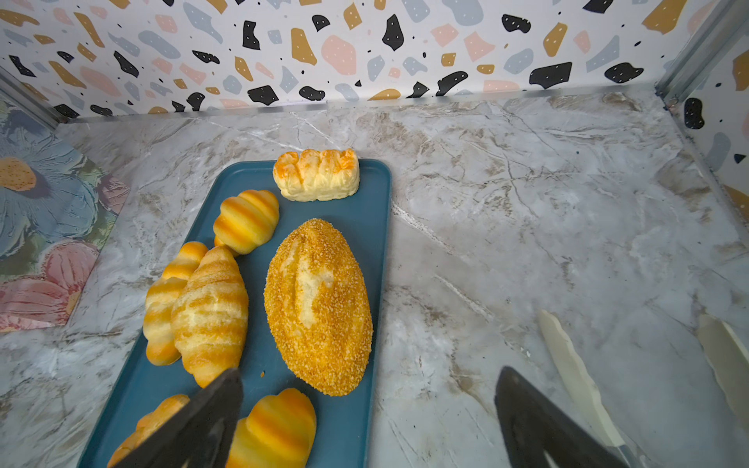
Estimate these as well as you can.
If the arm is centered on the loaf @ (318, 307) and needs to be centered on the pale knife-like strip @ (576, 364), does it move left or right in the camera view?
Right
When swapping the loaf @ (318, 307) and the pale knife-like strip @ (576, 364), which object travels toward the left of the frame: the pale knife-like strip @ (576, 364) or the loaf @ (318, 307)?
The pale knife-like strip
